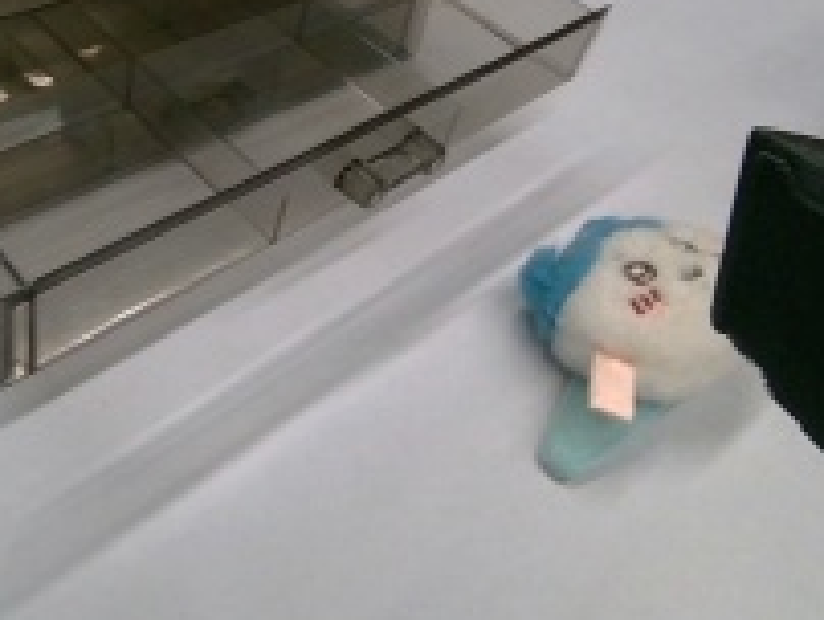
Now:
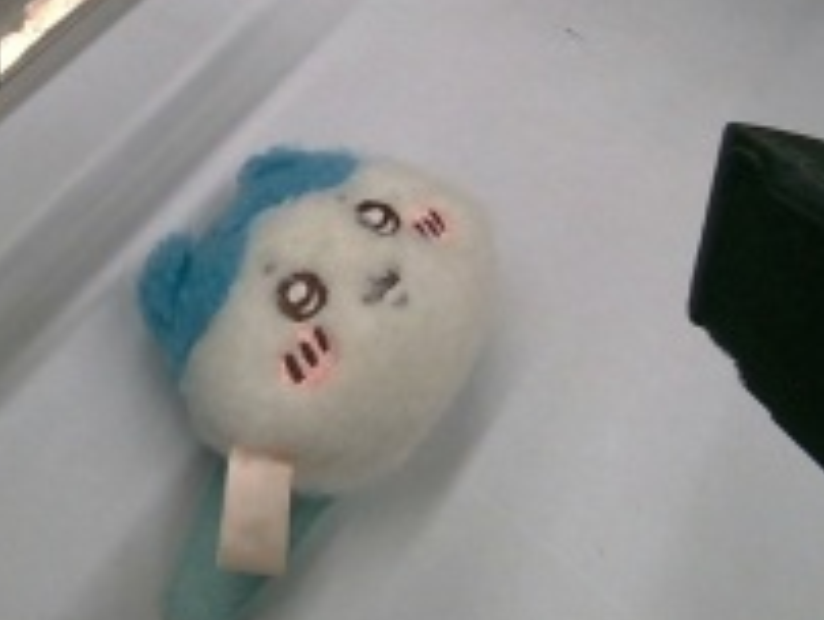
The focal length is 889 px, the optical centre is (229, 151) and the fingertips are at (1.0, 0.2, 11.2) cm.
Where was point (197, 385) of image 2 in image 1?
[571, 316]
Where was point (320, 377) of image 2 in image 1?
[655, 313]
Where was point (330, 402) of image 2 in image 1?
[663, 326]
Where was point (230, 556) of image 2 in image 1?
[599, 404]
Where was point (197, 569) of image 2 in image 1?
[564, 433]
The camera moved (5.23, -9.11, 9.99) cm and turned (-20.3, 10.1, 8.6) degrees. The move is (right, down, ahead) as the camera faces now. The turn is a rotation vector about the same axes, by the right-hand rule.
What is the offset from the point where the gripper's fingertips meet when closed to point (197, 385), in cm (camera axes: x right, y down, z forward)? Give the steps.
Match in image 1: (571, 316)
Lens distortion: small
With the camera's turn undone = (571, 316) rotated by (20.3, -10.1, -8.6) degrees = (398, -42)
Parallax in y = -42 - 385 = -427 px
Pixels from centre = -42 - 151 = -193 px
Depth = (focal length * move down - pixels from centre * move ahead) / parallax = (889 * (-9.11) - (-193) * 9.99) / (-427) = (-8098.79 - (-1928.07)) / (-427) = -6170.72 / (-427) = 14.5 cm
Right of the camera = (x - centre x) * depth / focal length = (197 - 229) * 14.5 / 889 = -0.5 cm
Down from the camera = (y - centre y) * depth / focal length = (385 - 151) * 14.5 / 889 = 3.8 cm
From the fingertips = (right, down, depth) - fingertips = (-0.5, 3.8, 14.5) - (1.0, 0.2, 11.2) = (-1.5, 3.6, 3.3) cm
Between the fingers? no
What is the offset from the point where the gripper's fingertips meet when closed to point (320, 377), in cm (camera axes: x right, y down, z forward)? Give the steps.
Match in image 1: (655, 313)
Lens distortion: small
With the camera's turn undone = (655, 313) rotated by (20.3, -10.1, -8.6) degrees = (473, -56)
Parallax in y = -56 - 377 = -433 px
Pixels from centre = -56 - 151 = -207 px
Depth = (focal length * move down - pixels from centre * move ahead) / parallax = (889 * (-9.11) - (-207) * 9.99) / (-433) = (-8098.79 - (-2067.93)) / (-433) = -6030.86 / (-433) = 13.9 cm
Right of the camera = (x - centre x) * depth / focal length = (320 - 229) * 13.9 / 889 = 1.4 cm
Down from the camera = (y - centre y) * depth / focal length = (377 - 151) * 13.9 / 889 = 3.5 cm
From the fingertips = (right, down, depth) - fingertips = (1.4, 3.5, 13.9) - (1.0, 0.2, 11.2) = (0.4, 3.3, 2.7) cm
Between the fingers? no
